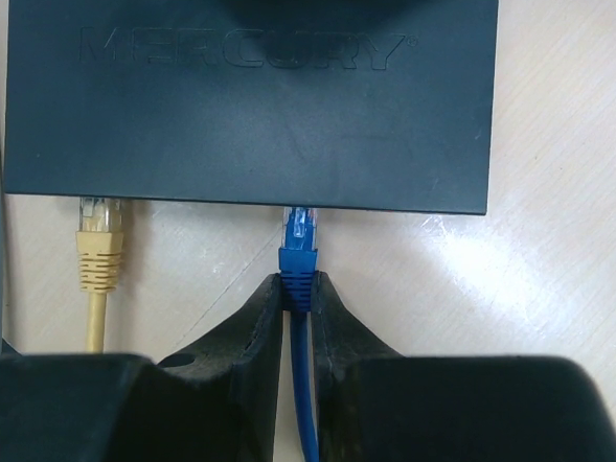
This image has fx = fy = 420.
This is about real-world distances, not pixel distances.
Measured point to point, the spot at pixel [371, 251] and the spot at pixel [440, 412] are 0.122 m apart.
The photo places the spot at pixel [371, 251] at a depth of 0.153 m.
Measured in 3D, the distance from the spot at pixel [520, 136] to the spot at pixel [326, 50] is 0.077 m.
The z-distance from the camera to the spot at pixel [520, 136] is 0.148 m.
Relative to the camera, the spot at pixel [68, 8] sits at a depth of 0.130 m.
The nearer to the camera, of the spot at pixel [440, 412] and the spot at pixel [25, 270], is the spot at pixel [440, 412].
